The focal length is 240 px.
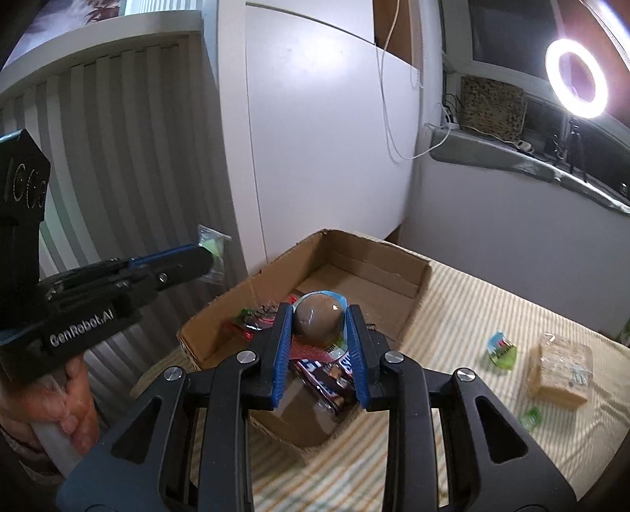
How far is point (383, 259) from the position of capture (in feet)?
1.037

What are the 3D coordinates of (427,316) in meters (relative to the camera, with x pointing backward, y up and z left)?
(-0.279, -0.086, -0.142)

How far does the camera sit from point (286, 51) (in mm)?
226

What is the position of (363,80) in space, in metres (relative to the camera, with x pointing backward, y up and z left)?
(-0.364, 0.310, -0.086)

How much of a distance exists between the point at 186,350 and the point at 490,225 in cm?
80.1

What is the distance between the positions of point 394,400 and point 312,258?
0.933 ft

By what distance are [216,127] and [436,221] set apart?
2.387 feet

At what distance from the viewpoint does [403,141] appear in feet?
1.909

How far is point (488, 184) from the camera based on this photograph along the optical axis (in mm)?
567

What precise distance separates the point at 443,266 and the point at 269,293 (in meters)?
0.276

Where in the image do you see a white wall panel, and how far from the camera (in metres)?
(315,138), 0.331 metres

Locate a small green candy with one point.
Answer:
[532, 418]

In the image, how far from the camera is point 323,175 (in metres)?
0.378

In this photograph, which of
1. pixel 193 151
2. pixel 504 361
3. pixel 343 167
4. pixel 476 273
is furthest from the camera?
pixel 476 273

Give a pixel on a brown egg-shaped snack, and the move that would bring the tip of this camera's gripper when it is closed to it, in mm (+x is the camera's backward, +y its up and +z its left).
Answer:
(317, 315), offset (18, 5, 1)

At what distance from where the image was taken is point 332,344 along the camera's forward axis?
4.49 inches

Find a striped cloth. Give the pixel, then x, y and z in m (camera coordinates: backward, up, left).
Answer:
(492, 315), at (-0.263, -0.092, -0.244)

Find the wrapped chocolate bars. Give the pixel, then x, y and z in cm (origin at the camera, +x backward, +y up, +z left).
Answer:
(327,374), at (-18.4, -10.5, -0.9)

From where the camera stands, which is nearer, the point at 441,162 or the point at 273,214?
the point at 273,214

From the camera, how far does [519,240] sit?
0.558m

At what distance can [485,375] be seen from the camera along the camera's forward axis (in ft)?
0.637

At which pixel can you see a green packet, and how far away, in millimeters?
[501,351], 201 millimeters

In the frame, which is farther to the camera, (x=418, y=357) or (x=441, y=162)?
(x=441, y=162)
